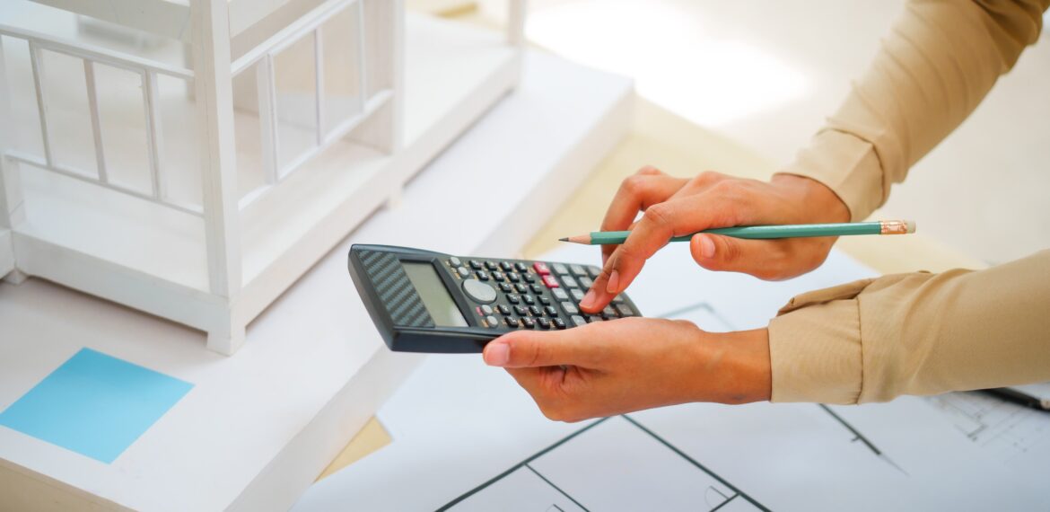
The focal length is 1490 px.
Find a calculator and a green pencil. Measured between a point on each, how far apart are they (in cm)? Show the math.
Calculator: at (469, 296), depth ≈ 76.4 cm
Green pencil: at (771, 230), depth ≈ 78.8 cm
Offset in the image plane ≈ 16.2 cm
Depth offset = 78.8 - 76.4 = 2.4 cm
Straight-line distance = sqrt(offset in the image plane^2 + depth offset^2) = sqrt(16.2^2 + 2.4^2) = 16.4 cm
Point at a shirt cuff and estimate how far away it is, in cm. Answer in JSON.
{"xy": [818, 347], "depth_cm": 75.4}
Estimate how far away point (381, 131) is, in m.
0.92
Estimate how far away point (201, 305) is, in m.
0.79
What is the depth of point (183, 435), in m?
0.76
